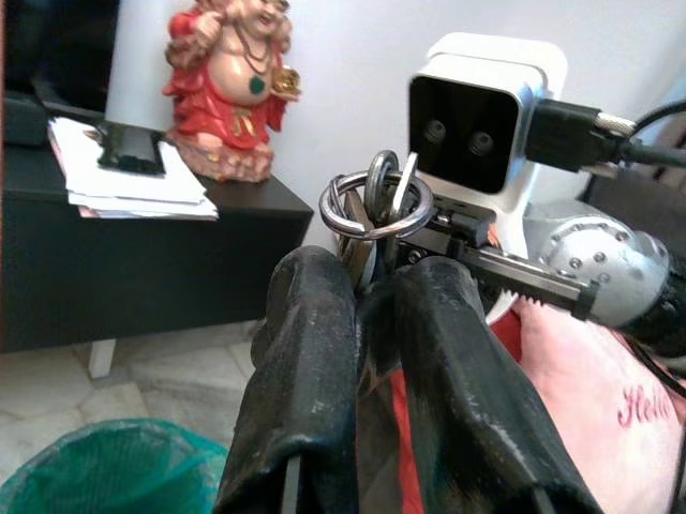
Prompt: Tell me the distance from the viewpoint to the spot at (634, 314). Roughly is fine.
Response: 23 centimeters

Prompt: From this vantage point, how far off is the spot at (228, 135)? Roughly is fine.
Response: 92 centimeters

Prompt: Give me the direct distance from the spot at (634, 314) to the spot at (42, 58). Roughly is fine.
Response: 99 centimeters

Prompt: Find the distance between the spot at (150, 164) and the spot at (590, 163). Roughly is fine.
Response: 79 centimeters

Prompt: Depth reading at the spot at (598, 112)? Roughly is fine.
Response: 14 centimeters

